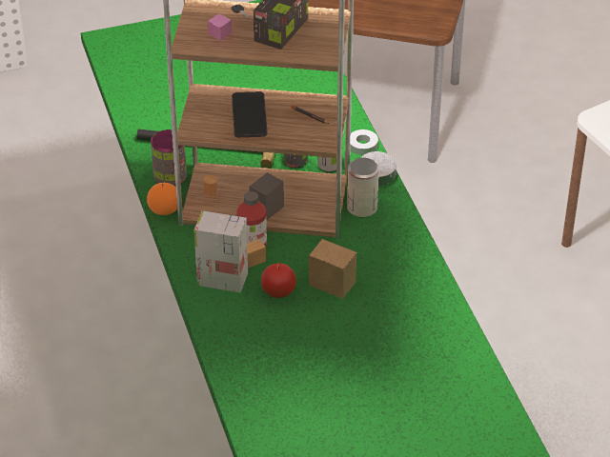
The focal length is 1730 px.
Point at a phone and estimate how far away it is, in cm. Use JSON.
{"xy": [249, 114], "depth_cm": 362.4}
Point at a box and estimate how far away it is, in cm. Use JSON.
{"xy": [221, 251], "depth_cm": 351.6}
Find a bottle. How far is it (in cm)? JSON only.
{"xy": [254, 217], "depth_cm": 360.6}
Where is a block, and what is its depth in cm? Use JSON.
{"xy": [270, 193], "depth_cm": 368.8}
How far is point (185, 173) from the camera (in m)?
3.830
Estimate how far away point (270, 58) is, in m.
3.411
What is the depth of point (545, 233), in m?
4.898
